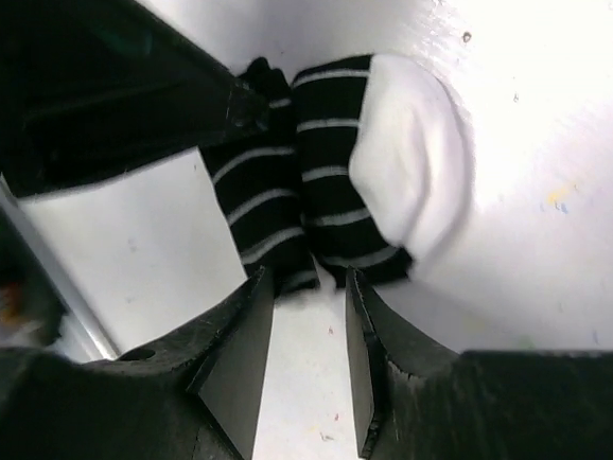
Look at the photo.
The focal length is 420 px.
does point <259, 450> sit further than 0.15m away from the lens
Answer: yes
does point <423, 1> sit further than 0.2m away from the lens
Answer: no
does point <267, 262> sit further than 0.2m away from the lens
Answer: no
